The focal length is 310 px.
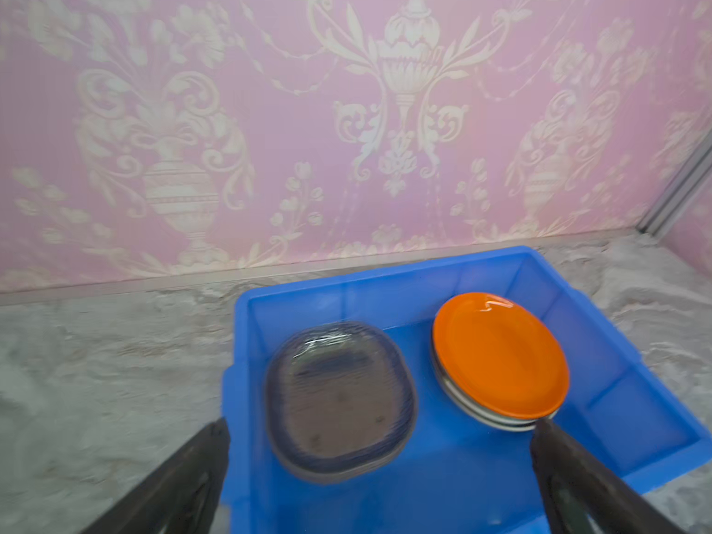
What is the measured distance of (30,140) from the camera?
0.347 m

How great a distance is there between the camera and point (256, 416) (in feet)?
0.861

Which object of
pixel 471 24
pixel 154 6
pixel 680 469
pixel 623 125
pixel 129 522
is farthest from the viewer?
pixel 623 125

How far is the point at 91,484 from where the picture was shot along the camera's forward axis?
0.292 m

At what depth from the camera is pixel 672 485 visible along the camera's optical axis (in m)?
0.293

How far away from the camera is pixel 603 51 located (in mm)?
384

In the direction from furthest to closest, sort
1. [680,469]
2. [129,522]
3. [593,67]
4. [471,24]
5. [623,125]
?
[623,125]
[593,67]
[471,24]
[680,469]
[129,522]

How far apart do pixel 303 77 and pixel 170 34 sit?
126mm

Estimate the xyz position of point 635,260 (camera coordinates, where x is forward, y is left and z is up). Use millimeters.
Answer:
(539, -520, 11)

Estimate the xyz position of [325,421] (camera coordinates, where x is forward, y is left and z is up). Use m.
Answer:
(0.310, 0.029, -0.140)

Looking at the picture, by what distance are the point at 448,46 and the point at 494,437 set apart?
1.348 feet

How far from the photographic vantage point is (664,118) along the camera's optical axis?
0.473m

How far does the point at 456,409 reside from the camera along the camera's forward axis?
338 millimetres

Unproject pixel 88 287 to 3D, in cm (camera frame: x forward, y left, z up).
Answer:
(46.1, 36.7, -2.6)

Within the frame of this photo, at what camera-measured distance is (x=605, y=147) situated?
1.598 ft

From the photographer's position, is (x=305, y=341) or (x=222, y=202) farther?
(x=222, y=202)

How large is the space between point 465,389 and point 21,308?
53.4 centimetres

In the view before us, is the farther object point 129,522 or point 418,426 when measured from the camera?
point 418,426

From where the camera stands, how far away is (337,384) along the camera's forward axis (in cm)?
33.6

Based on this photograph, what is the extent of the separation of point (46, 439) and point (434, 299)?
1.338 feet

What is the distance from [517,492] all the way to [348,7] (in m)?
0.474

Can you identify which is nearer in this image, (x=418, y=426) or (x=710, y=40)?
(x=418, y=426)

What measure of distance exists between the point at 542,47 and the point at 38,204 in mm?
633
